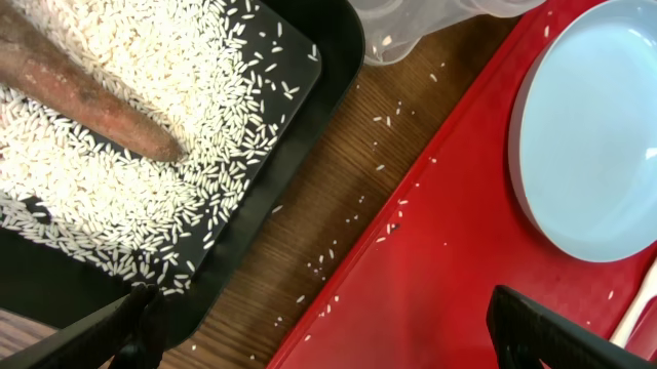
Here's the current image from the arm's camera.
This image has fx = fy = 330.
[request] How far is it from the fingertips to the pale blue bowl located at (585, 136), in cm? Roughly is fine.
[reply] Around 26 centimetres to the pale blue bowl located at (585, 136).
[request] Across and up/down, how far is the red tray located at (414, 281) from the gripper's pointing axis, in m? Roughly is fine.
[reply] The in-plane displacement from the gripper axis to the red tray located at (414, 281) amounts to 0.06 metres right and 0.09 metres down.
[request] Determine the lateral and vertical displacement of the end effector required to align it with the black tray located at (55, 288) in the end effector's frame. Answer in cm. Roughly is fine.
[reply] Aligning the claw with the black tray located at (55, 288) in the gripper's own frame takes 13 centimetres left and 4 centimetres down.
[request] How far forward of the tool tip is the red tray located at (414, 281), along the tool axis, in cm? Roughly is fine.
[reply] About 10 centimetres, forward only.
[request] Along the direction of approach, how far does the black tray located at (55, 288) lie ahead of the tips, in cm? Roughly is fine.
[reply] It's 5 centimetres.
